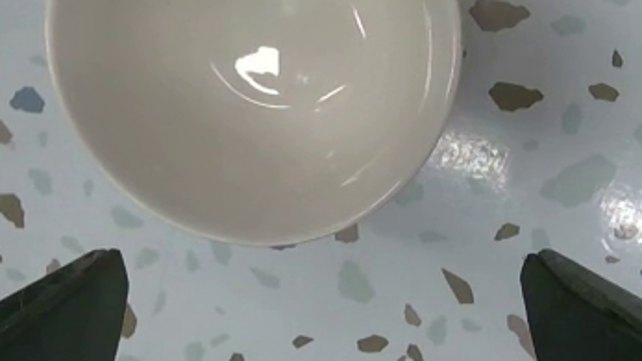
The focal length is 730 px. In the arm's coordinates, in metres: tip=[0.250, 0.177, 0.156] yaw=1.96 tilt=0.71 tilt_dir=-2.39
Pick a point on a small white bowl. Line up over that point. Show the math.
Small white bowl: pixel (252, 23)
Spot straight below the gripper: (386, 190)
Offset right in the image ≈ -0.059 m
Offset up in the image ≈ 0.045 m
Image right, in the arm's axes = (cos(yaw), sin(yaw)) = (cos(1.96), sin(1.96)) = (-0.379, 0.925)
Image up, in the arm's axes = (-sin(yaw), cos(yaw)) = (-0.925, -0.379)
Move = offset right × image right + offset up × image up = -0.059 × (-0.379, 0.925) + 0.045 × (-0.925, -0.379) = (-0.019, -0.072) m
Target = tip + move = (0.250, 0.177) + (-0.019, -0.072) = (0.231, 0.105) m
Distance to move = √((-0.019)² + (-0.072)²) = 0.074 m
Lined up to begin with (within 0.02 m)? 0.074 ≥ 0.02, so no
